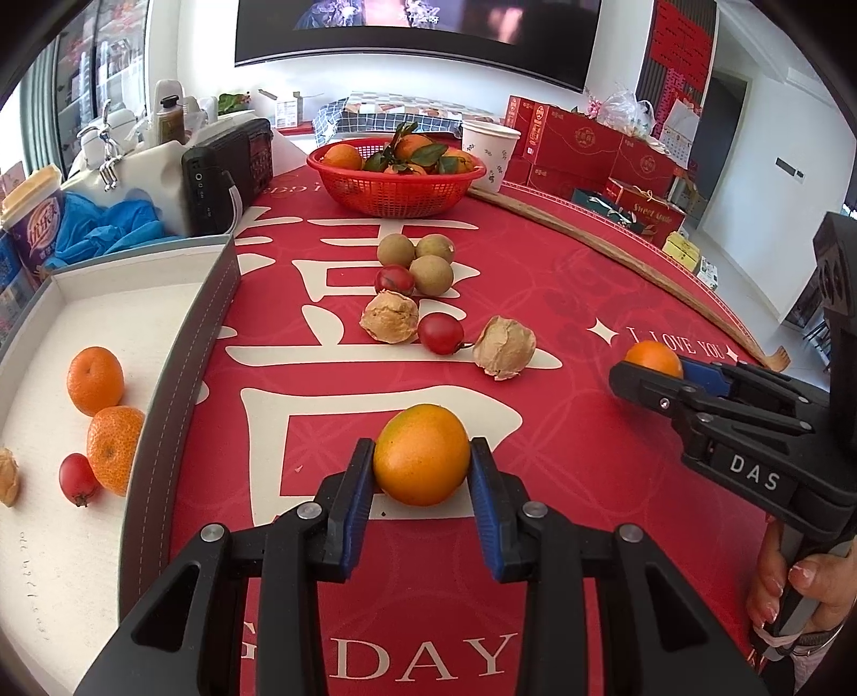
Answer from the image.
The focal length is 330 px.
Query: If the black radio stays put and the paper cup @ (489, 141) is nudged so they touch, which way is the paper cup nudged, left or right, as the camera sees it?
Result: Left
Query: Would lifting the black radio straight up in the picture leave it on the left side of the image?
Result: Yes
